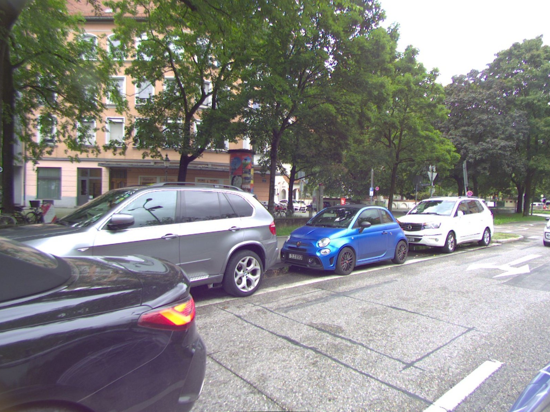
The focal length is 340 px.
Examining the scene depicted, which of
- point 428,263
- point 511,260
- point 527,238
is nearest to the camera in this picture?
point 428,263

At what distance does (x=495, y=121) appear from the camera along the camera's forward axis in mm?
28693

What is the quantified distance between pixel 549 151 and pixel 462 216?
92.6 ft

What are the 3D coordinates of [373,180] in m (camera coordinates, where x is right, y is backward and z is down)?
(11.87, -41.29, -2.93)

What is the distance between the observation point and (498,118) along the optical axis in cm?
2875

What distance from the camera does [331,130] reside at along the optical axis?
12454mm

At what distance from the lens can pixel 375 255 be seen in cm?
802

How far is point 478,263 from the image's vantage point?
8.67 metres

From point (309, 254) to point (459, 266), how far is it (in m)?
3.95

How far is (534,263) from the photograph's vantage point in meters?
8.71

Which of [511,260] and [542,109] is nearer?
[511,260]

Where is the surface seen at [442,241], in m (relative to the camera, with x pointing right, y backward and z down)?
(5.19, -10.56, 1.06)

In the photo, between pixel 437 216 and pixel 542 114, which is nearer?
pixel 437 216

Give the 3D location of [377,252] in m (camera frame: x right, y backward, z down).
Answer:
(2.42, -8.04, 1.04)

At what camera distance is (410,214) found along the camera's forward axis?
462 inches

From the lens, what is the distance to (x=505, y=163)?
1117 inches

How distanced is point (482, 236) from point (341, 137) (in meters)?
6.17

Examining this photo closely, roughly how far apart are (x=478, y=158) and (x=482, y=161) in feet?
11.9

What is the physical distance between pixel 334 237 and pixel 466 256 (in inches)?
199

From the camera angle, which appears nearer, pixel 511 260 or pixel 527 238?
pixel 511 260

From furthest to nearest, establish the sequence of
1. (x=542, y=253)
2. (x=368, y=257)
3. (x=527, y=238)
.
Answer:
(x=527, y=238), (x=542, y=253), (x=368, y=257)

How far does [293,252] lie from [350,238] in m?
1.26

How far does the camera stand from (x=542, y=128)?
33.2 meters
